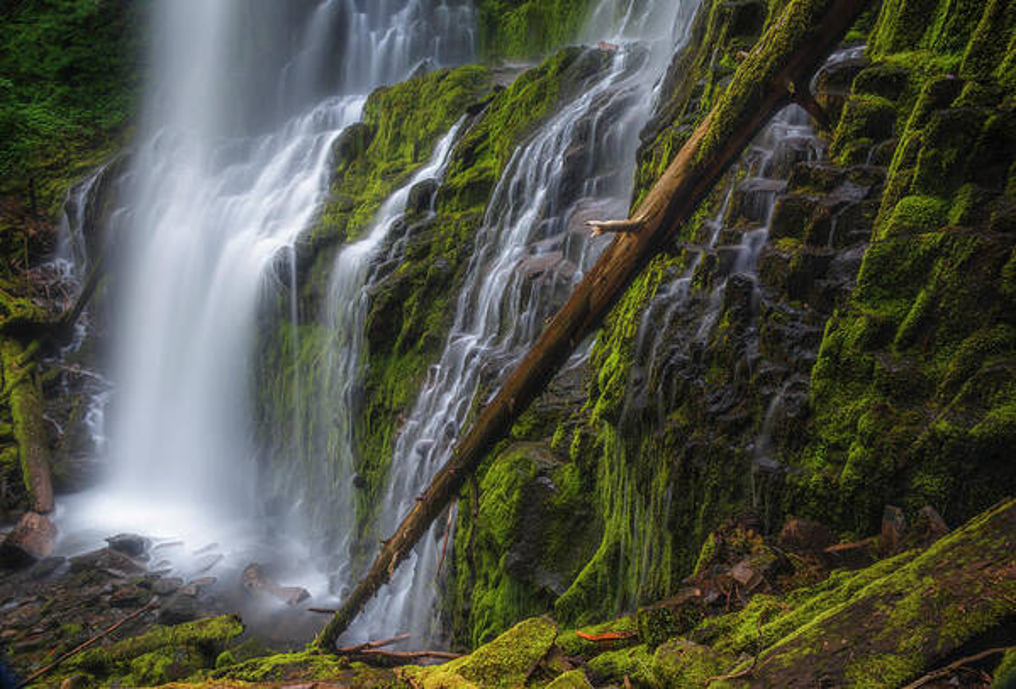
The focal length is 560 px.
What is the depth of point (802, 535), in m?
2.650
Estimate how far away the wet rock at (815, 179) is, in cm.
356.8
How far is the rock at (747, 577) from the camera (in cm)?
260.5
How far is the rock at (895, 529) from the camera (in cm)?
234.4
